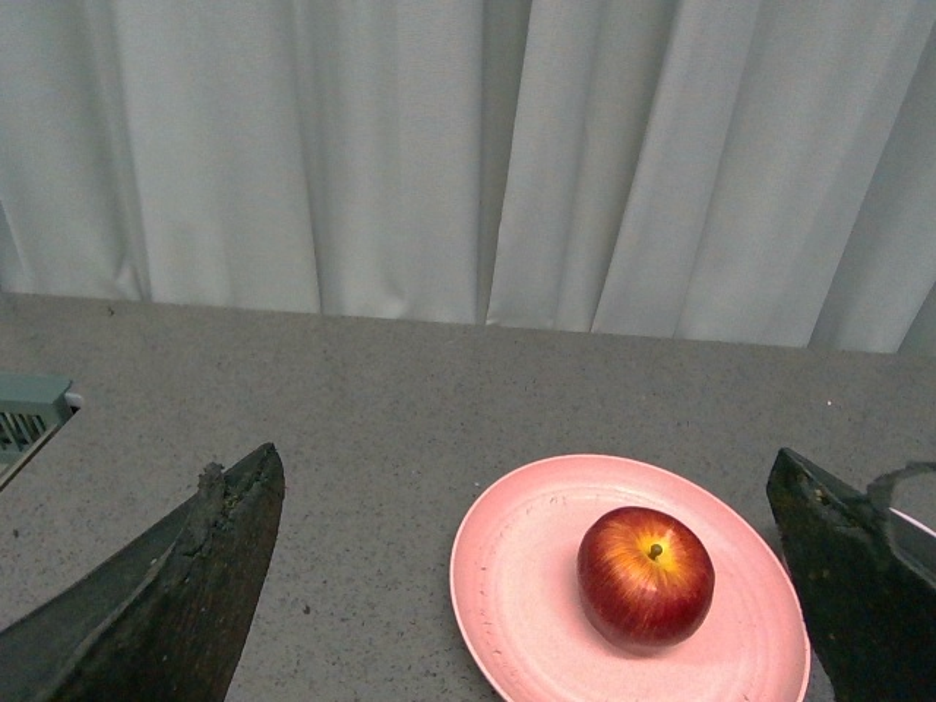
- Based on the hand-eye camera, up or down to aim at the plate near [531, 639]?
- Down, in the image.
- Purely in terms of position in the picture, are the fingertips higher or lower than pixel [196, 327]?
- The fingertips are lower in the picture.
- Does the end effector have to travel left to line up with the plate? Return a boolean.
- false
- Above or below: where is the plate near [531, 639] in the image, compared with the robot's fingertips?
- In the image, the plate near [531, 639] is below the robot's fingertips.
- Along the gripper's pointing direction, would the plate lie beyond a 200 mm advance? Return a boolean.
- false
